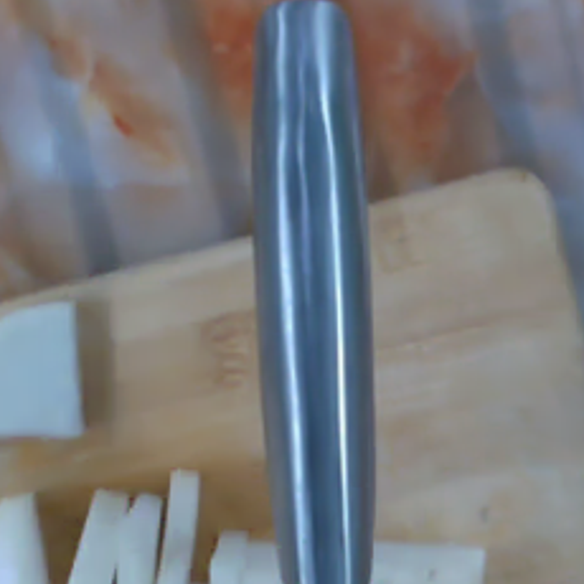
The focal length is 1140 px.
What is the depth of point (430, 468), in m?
0.31
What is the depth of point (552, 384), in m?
0.31
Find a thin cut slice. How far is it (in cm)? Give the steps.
Location: (8, 394)
Opposite edges: (7, 316), (7, 438)
Span in pixels = 438 − 316 = 122 px
Real span ≈ 3.2 cm
Distance = focal length × real span / span in pixels = 1140 × 3.2 / 122 = 29.9 cm
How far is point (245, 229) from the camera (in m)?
0.32
